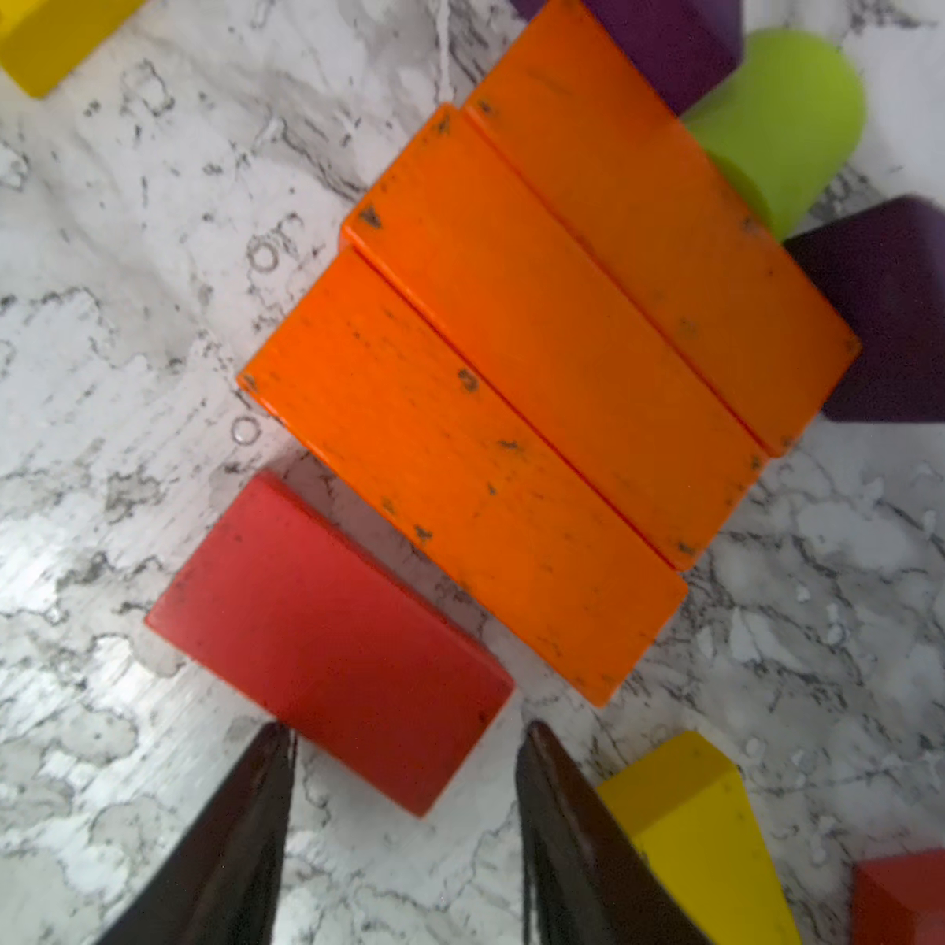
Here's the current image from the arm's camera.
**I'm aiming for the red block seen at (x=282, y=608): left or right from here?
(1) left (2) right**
1

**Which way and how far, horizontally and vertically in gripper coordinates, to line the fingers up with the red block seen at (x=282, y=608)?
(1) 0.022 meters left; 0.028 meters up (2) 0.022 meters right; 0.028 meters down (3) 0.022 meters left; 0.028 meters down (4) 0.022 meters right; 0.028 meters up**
1

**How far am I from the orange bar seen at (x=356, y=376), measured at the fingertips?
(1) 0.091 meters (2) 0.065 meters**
2

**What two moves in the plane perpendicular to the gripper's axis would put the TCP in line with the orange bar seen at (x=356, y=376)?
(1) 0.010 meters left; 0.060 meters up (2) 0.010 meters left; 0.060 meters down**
1

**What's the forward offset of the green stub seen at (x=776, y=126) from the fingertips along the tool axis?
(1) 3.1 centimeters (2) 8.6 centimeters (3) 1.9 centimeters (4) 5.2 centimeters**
4

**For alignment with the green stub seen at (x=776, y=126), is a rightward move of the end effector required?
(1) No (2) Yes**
2

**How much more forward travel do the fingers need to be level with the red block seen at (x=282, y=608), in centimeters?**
0.6 centimeters

